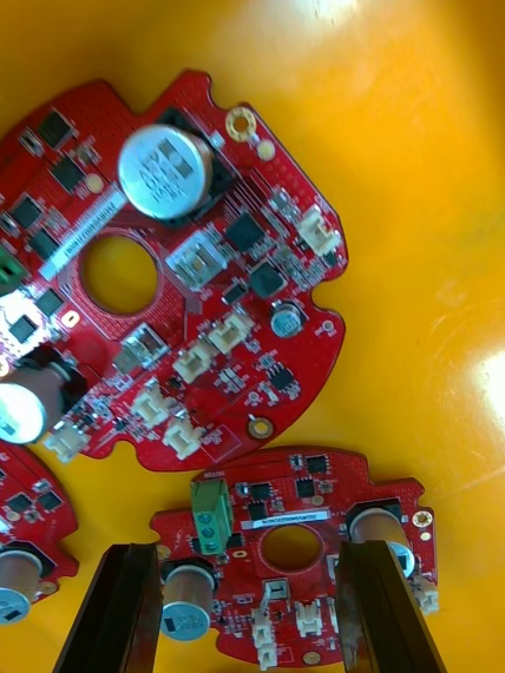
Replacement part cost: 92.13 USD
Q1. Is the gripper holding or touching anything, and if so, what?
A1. It seems to be at a red circuit board, but a firm grip isn't clear.

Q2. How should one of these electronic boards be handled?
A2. Hold it by its edges and avoid pressing on the parts mounted on it.

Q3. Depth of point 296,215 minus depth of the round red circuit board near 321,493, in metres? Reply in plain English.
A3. My estimate is -0.045 m.

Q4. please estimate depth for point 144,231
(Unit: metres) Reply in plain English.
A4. The depth is 0.101 m.

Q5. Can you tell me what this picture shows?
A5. Several roundish red circuit boards with silver cylindrical parts and white connectors lie on a shiny yellow-orange surface, with two dark gripper fingers at the bottom edge.

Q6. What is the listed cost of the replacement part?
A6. 92.13 USD

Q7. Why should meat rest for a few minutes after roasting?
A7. Resting helps the meat keep more of its juices when it is cut.

